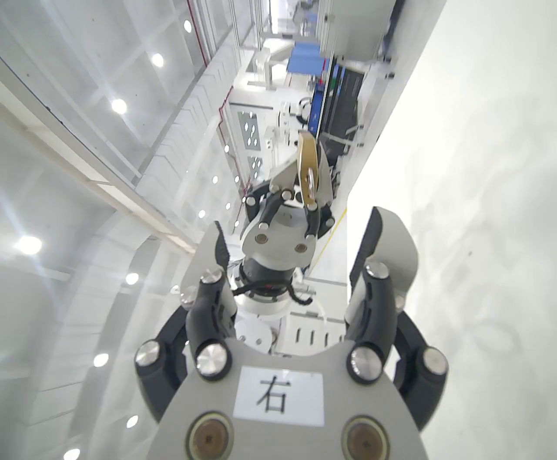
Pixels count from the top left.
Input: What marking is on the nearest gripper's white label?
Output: The black character 右
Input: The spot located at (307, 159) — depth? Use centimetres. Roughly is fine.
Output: 15
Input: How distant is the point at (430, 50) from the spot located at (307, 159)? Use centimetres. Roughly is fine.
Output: 32
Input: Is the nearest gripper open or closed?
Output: Open
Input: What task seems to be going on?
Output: Another gripper is holding a gold-brown object
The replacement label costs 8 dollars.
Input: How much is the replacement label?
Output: 8 dollars
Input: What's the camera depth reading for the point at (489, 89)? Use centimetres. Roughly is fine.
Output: 19
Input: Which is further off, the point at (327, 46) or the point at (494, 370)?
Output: point at (327, 46)
